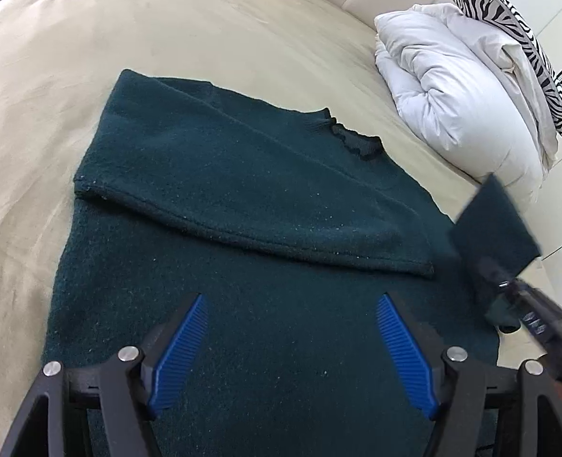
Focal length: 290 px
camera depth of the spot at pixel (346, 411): 16 centimeters.
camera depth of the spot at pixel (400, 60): 65 centimeters.
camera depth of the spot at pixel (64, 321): 11 centimeters.
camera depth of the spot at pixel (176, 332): 9 centimeters.
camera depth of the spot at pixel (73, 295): 11 centimeters.
